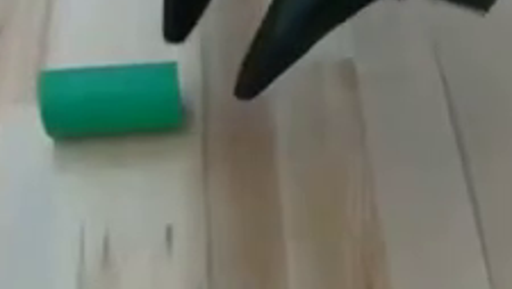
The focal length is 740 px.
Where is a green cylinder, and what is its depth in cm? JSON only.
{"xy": [105, 101], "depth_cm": 32.8}
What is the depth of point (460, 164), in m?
0.355
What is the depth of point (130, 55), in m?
0.373
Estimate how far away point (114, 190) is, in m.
0.330
